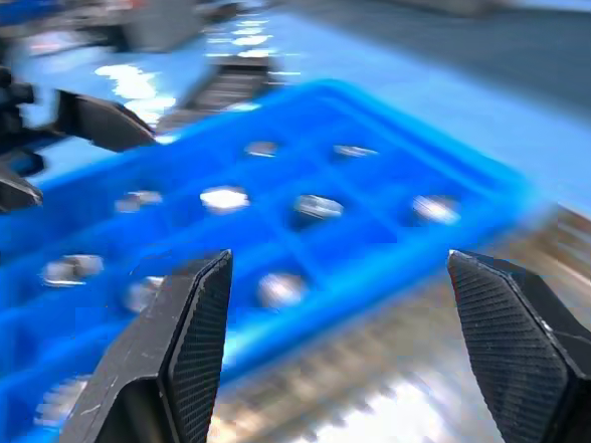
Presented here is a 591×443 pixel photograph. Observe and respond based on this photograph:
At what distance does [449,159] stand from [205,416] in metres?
0.217

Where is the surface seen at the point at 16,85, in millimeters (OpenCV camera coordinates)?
(-152, -74, 216)

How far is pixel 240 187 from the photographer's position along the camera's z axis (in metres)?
0.288

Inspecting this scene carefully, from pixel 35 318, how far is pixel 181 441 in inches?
8.48

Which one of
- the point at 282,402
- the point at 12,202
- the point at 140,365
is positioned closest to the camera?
the point at 140,365

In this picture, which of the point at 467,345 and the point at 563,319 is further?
the point at 467,345

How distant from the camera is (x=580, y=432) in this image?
6.0 centimetres

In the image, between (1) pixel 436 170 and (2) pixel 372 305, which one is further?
(1) pixel 436 170

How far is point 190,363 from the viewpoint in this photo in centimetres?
6.8

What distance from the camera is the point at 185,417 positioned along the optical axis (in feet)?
0.214

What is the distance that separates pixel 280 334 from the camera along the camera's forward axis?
17.0 cm

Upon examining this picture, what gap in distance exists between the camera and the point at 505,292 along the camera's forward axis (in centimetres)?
7.7

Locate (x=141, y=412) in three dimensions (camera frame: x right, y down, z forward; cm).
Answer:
(-2.3, 2.9, 6.0)

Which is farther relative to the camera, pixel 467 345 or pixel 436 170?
pixel 436 170

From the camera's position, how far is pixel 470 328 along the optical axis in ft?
0.301

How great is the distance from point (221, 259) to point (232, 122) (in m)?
0.260

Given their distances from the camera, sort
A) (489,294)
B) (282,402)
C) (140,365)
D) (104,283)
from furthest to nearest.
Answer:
(104,283) > (282,402) > (489,294) > (140,365)

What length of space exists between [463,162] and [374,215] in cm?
6.1

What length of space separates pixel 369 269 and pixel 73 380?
0.162m

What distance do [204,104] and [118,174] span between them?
168 mm

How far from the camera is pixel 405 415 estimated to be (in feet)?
0.611

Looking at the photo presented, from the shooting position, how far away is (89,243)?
10.77 inches

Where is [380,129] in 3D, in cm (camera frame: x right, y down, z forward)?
(6.4, -7.0, 30.0)
